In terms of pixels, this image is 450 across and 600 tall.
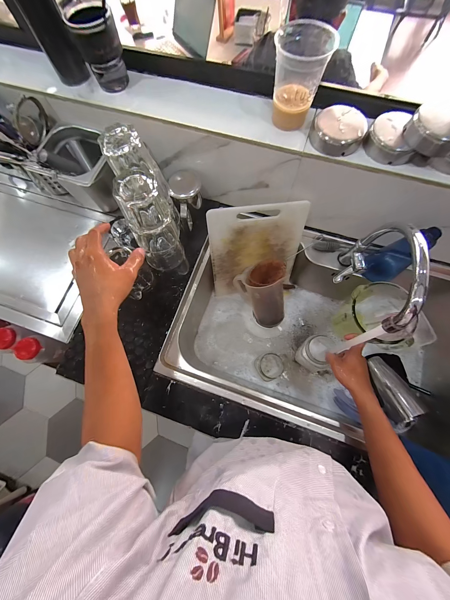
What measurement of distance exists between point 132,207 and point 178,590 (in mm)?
418

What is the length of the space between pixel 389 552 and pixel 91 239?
52.7 centimetres

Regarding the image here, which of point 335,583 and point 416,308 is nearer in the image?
point 335,583

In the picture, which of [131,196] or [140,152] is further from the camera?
[140,152]

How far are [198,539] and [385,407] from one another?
0.655 meters

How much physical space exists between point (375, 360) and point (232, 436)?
0.498 metres

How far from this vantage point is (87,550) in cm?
19.0

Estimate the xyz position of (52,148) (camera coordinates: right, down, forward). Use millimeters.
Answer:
(-451, -397, 586)

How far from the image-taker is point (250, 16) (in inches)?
47.93

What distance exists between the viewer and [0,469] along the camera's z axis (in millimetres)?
1369

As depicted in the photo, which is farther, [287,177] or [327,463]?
[287,177]

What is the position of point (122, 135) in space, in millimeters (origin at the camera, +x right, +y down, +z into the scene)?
(-172, -276, 375)

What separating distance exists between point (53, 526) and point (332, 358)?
1.679 ft

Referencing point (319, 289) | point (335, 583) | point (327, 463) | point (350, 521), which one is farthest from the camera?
point (319, 289)

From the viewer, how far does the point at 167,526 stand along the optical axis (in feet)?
0.810

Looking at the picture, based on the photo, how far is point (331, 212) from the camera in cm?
65.2

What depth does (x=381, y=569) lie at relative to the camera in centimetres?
20.7

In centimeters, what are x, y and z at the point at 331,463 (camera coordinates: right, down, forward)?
(16.6, 25.3, 34.7)

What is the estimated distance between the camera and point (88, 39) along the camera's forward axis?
44.3cm

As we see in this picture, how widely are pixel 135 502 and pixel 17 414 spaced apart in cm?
178.0

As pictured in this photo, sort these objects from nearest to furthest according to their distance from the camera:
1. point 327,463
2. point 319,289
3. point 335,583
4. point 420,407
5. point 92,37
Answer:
point 335,583 → point 327,463 → point 92,37 → point 420,407 → point 319,289

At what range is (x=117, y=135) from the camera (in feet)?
1.220

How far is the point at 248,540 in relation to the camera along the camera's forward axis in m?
0.204
